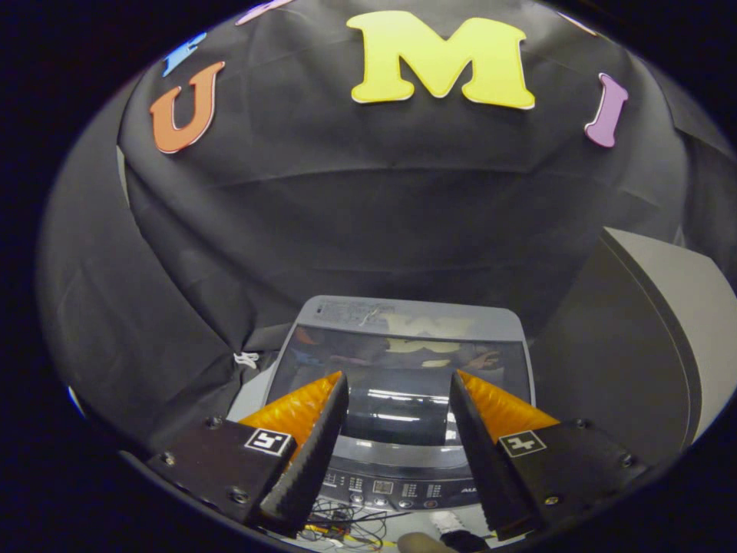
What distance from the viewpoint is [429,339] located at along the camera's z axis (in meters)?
0.31

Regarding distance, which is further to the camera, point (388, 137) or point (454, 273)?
point (454, 273)

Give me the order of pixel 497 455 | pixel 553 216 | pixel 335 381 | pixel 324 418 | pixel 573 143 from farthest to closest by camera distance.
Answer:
pixel 553 216 > pixel 573 143 > pixel 335 381 > pixel 324 418 > pixel 497 455

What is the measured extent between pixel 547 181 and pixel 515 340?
1.263 feet

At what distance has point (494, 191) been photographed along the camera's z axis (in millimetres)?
423

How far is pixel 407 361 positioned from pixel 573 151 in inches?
22.25

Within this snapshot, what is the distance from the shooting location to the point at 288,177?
467mm

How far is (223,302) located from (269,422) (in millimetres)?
818

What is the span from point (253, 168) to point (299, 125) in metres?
0.15

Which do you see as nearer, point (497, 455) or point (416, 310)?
point (497, 455)

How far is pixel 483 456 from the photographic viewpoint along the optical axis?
0.201 feet

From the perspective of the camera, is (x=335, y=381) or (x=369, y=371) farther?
(x=369, y=371)

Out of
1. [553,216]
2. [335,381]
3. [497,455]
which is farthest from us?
[553,216]

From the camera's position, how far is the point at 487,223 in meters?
0.47

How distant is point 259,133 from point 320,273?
1.364 feet

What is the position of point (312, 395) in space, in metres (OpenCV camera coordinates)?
(-0.033, 0.074, 0.120)

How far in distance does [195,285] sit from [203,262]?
0.14 metres

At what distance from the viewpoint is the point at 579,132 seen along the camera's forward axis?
0.27 meters

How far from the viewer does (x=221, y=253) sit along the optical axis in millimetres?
626

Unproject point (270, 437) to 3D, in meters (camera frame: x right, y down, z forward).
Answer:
(-0.041, 0.070, 0.069)

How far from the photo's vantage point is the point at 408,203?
473mm

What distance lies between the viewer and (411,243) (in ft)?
1.74

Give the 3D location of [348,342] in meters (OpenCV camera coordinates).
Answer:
(-0.030, 0.104, 0.328)
